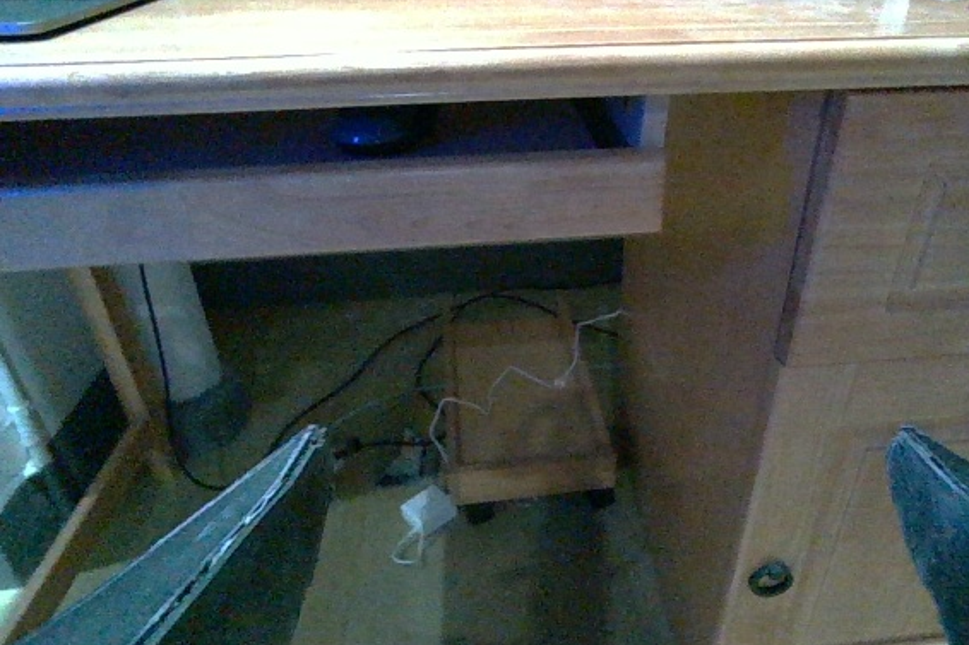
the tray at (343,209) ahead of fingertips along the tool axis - 25.6 centimetres
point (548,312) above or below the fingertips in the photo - Above
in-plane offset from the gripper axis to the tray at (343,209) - Left 11.6 centimetres, then down 6.7 centimetres
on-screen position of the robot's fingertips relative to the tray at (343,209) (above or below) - Below
